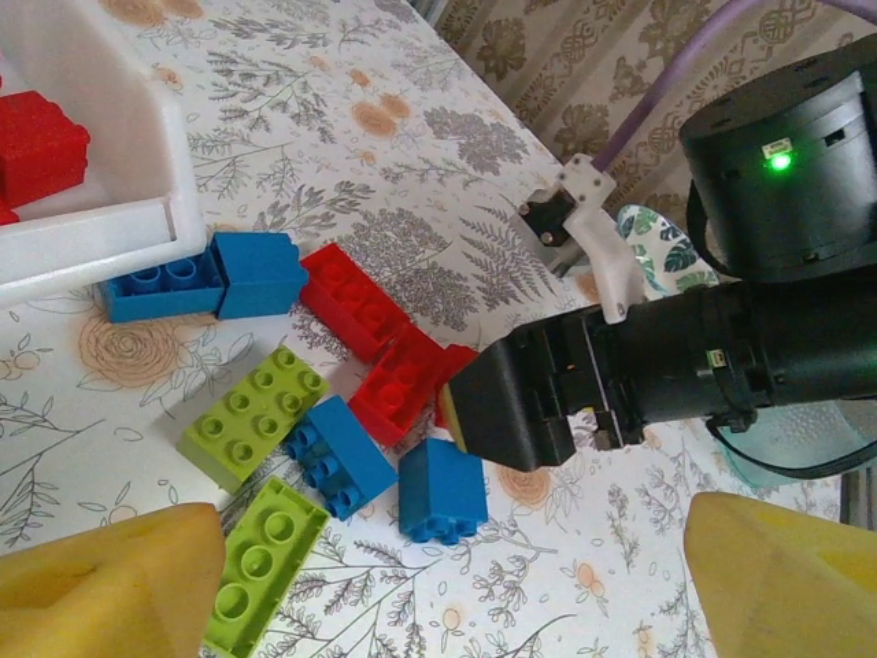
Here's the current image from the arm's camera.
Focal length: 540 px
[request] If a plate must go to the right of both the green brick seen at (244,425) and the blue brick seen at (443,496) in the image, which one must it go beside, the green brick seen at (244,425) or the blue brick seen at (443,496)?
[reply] the blue brick
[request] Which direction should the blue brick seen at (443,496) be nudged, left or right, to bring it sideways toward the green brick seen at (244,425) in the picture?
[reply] left
